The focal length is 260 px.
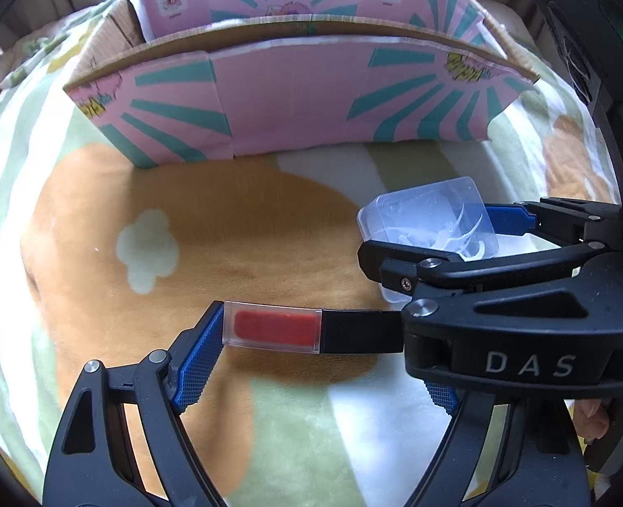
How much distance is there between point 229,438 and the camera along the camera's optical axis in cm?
9.6

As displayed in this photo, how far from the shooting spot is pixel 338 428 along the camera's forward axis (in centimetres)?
10.3

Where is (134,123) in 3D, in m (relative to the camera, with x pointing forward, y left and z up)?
(0.094, 0.090, 0.064)

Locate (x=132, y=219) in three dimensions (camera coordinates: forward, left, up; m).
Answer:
(0.118, 0.100, 0.018)

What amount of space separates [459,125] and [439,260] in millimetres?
125

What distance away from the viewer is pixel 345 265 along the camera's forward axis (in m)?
0.127

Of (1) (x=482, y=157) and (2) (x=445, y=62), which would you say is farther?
(1) (x=482, y=157)

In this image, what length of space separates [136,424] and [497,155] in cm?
31.6

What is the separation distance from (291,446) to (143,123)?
17.3 cm

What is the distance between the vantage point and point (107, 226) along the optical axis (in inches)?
4.46

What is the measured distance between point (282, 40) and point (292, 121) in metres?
0.052

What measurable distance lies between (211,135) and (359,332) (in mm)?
124

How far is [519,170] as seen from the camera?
169 mm

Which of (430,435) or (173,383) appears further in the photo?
(430,435)

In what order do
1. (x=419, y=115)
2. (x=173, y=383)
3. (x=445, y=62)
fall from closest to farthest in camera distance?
(x=173, y=383) → (x=445, y=62) → (x=419, y=115)

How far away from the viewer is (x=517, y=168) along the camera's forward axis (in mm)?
169

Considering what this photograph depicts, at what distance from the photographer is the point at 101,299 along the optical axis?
0.101 metres

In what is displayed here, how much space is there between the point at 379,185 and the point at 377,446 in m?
0.144

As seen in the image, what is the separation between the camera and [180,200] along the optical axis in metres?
0.124

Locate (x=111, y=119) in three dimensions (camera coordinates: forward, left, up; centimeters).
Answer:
(8.5, 10.1, 6.5)

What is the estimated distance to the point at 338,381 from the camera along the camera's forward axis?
0.113m

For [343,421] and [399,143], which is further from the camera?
[399,143]

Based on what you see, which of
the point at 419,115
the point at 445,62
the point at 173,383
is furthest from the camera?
the point at 419,115
